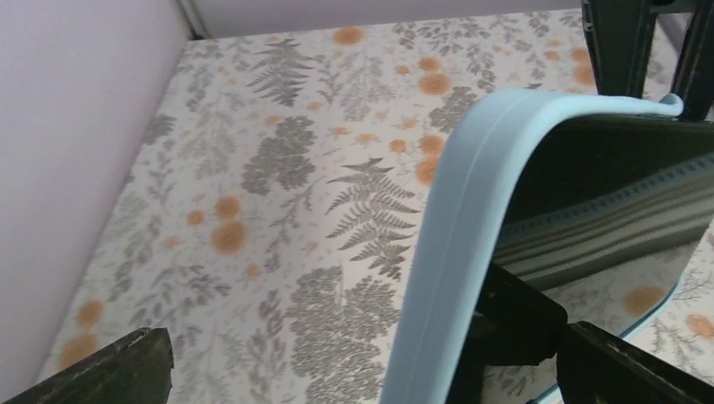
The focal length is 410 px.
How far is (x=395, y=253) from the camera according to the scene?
0.42 meters

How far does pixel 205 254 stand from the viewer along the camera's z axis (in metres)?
0.44

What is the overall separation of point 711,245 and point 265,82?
0.55 metres

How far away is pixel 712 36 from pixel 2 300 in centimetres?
50.6

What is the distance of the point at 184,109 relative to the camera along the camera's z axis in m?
0.58

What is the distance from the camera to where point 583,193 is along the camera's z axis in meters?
0.09

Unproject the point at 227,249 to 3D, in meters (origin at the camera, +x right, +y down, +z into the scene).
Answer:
(-0.141, 0.052, 0.442)

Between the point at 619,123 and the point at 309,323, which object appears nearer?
the point at 619,123

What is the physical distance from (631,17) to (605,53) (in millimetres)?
12

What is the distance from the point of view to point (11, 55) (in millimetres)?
377

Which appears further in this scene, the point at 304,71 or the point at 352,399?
the point at 304,71

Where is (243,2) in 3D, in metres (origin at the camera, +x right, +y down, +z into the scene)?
(-0.188, -0.329, 0.669)

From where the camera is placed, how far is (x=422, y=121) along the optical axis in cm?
51.1

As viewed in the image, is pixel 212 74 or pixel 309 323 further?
pixel 212 74

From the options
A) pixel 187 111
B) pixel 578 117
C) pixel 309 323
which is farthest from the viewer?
pixel 187 111

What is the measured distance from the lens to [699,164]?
117 mm

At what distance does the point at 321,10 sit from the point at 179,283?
487mm

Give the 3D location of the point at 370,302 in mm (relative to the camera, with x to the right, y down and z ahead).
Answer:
(12, 95, 391)

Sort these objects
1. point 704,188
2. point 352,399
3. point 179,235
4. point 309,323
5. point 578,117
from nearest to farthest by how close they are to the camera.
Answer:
point 578,117, point 704,188, point 352,399, point 309,323, point 179,235

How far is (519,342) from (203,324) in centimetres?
36.8

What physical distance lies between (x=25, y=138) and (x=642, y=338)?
23.20 inches

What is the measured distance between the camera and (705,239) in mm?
386

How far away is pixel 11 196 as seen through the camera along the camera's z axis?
374mm
